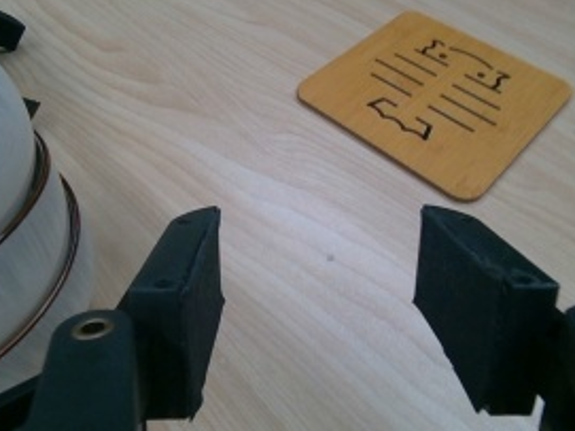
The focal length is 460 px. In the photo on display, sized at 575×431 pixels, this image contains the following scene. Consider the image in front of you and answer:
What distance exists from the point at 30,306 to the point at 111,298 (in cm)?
7.5

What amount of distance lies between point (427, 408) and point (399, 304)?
0.049m

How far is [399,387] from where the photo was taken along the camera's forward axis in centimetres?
20.9

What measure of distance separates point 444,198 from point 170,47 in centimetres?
22.9

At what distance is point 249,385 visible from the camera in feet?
0.682

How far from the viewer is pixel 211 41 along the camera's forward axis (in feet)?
1.154

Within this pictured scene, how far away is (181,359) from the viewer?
0.073 m

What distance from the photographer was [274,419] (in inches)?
7.86

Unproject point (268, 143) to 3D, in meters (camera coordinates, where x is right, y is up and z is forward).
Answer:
(-0.012, 0.046, 0.291)

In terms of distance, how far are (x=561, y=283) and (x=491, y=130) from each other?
10.4 centimetres

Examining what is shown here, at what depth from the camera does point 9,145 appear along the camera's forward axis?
0.148m

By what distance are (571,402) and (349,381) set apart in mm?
153

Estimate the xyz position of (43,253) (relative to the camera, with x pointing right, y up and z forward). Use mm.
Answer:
(-84, -13, 157)

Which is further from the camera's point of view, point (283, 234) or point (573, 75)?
point (573, 75)

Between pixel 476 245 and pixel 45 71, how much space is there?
0.345 metres

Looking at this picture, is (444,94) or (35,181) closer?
(35,181)

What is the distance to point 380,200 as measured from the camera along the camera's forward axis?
26.7 centimetres

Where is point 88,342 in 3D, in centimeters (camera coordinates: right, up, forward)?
(-2.8, -1.8, 6.4)

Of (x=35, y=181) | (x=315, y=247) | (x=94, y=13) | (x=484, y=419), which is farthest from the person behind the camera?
(x=94, y=13)

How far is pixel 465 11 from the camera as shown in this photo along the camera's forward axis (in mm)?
375

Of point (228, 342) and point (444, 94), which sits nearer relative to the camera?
point (228, 342)

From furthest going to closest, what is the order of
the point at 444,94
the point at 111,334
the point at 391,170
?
the point at 444,94 > the point at 391,170 > the point at 111,334

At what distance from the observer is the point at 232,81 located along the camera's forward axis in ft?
1.066
